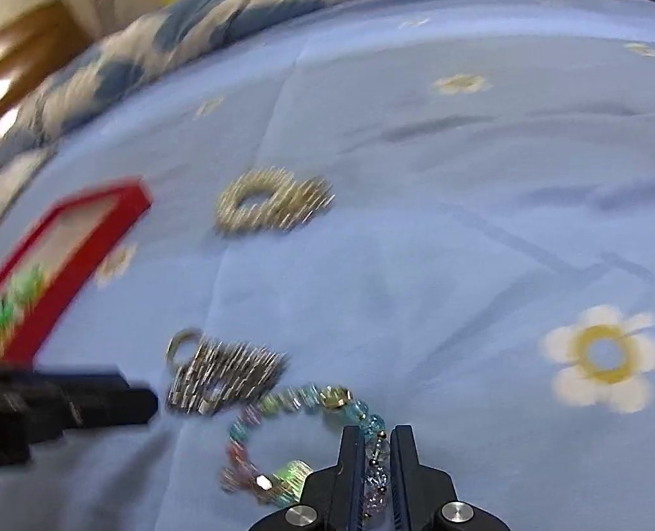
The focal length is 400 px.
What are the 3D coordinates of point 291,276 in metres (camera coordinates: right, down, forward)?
(-0.019, 0.006, 0.208)

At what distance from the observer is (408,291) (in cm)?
17.4

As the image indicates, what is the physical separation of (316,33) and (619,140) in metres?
0.596

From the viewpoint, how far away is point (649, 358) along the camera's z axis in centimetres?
10.7

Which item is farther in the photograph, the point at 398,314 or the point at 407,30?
the point at 407,30

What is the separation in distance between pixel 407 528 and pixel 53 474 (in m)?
0.202

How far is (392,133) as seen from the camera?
0.293 meters

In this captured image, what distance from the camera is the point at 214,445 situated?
0.480ft

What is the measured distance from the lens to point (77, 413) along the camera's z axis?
11.3cm

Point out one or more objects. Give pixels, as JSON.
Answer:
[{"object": "colourful bead bracelet", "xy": [261, 441]}, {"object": "chain", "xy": [222, 374]}]

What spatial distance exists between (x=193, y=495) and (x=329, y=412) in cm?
6.6

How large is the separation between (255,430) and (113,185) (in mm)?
327

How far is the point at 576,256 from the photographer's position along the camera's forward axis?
157 mm

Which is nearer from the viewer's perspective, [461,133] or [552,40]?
[461,133]

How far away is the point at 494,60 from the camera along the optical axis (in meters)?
0.368

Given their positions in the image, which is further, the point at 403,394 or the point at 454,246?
the point at 454,246

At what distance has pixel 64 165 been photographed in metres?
0.650

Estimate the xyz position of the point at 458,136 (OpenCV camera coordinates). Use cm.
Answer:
(9.0, -9.6, 26.5)
